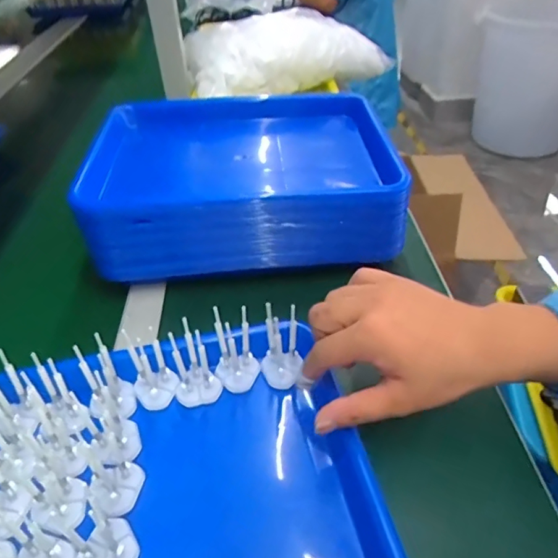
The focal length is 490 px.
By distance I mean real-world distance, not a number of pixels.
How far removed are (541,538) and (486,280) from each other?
1.28 metres

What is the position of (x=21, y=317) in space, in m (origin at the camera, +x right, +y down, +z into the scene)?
(-0.406, 0.061, 0.772)

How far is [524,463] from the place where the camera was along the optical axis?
0.37 meters

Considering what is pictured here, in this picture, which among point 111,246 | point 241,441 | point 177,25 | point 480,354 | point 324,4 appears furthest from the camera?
point 324,4

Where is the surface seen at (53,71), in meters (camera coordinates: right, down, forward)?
(-0.766, -0.703, 1.653)

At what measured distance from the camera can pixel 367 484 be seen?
13.15 inches

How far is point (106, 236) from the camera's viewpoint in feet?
1.53

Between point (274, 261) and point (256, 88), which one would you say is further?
point (256, 88)

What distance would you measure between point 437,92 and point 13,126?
198.0 cm

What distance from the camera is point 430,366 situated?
33.1 centimetres

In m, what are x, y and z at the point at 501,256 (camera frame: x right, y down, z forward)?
(0.574, -0.059, 1.248)

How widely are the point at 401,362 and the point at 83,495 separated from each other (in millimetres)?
243

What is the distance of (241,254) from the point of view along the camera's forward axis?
19.78 inches

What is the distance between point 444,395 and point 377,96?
168.6 cm

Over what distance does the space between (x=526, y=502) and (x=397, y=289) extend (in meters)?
0.18

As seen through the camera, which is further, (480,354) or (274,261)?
(274,261)

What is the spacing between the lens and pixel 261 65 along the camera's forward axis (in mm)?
799

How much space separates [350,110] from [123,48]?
126.9 cm

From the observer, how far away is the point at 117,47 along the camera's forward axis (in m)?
1.60

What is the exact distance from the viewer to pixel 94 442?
14.45 inches

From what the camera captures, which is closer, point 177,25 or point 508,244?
point 177,25

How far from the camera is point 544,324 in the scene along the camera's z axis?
0.33 meters

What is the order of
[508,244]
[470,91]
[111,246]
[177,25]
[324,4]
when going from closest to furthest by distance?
1. [111,246]
2. [177,25]
3. [508,244]
4. [324,4]
5. [470,91]
